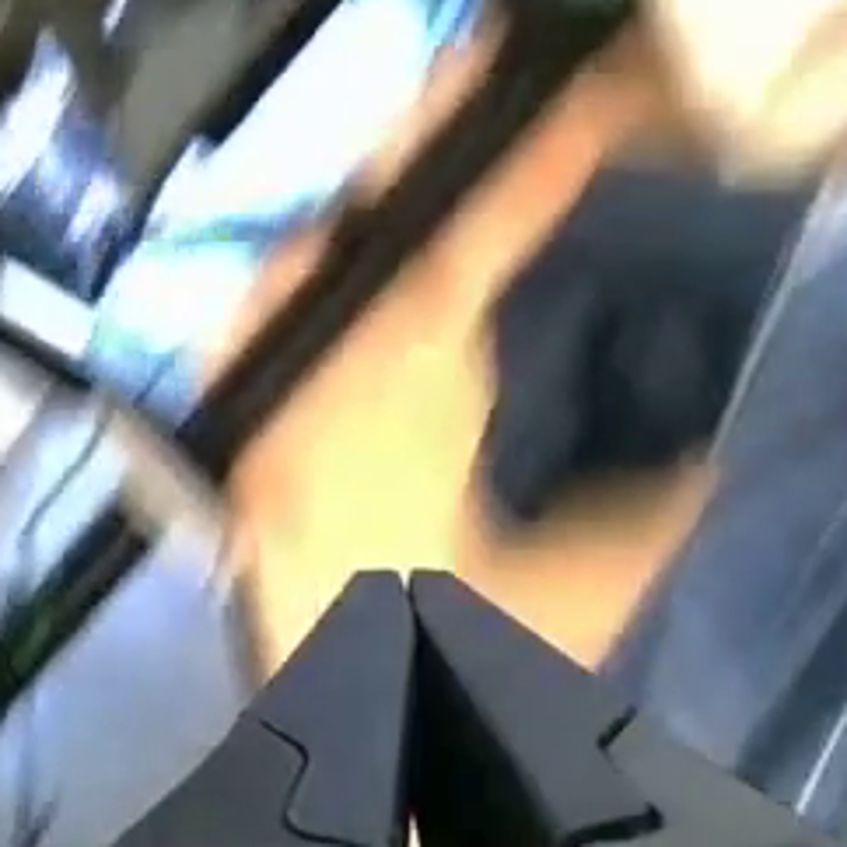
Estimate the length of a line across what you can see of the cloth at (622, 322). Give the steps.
True size: about 15.4 cm
Edges: (548, 507), (684, 173)
Size in the image = sqrt((684 - 548)^2 + (507 - 173)^2) = 361 px
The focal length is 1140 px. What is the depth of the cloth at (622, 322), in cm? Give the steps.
Distance from the camera = focal length * true size / size in the image = 1140 * 15.4 / 361 = 48.6 cm
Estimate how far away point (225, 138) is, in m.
1.062
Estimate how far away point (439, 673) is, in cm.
8.4
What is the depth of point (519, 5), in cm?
65.8
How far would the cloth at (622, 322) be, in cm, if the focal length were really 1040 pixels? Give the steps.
Distance from the camera = focal length * true size / size in the image = 1040 * 15.4 / 361 = 44.4 cm
